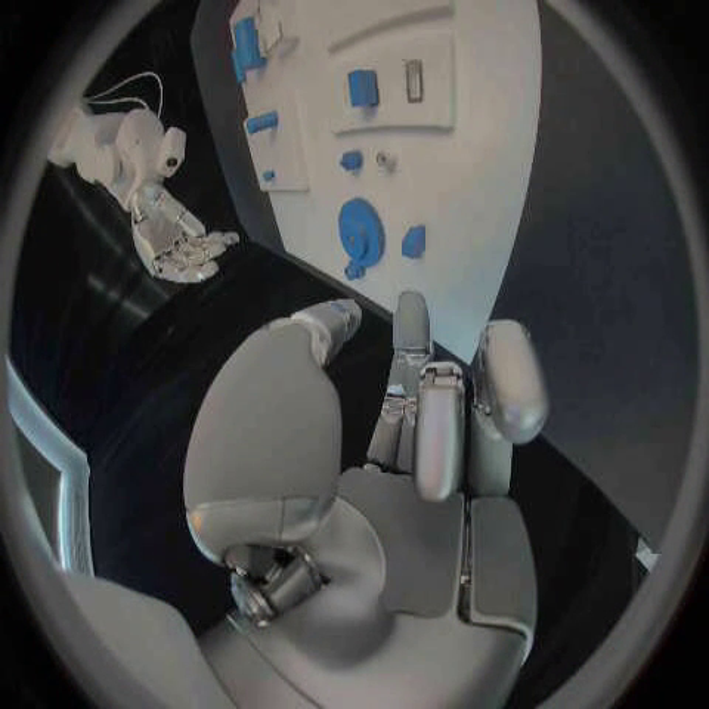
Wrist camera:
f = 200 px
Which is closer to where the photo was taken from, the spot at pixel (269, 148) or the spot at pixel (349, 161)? The spot at pixel (349, 161).
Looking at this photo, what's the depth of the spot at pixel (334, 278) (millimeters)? About 301 millimeters.
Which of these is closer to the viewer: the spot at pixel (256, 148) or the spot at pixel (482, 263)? The spot at pixel (482, 263).
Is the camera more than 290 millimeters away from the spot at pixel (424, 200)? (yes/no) No.
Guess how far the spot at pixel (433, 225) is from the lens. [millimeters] About 143 millimeters.
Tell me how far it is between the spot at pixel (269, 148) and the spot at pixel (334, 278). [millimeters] About 185 millimeters.
